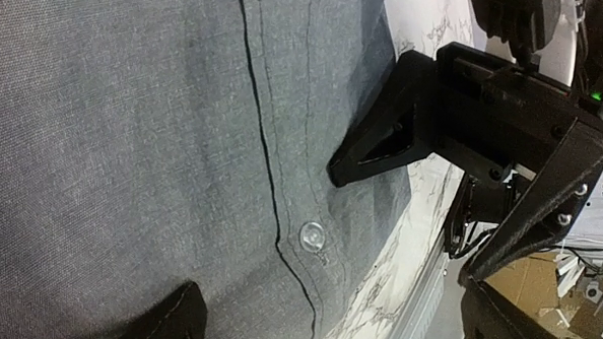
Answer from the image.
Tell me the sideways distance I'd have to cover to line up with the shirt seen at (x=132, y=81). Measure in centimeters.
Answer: Left by 4.7 cm.
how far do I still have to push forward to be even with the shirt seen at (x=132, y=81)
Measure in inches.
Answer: 0.2 in.
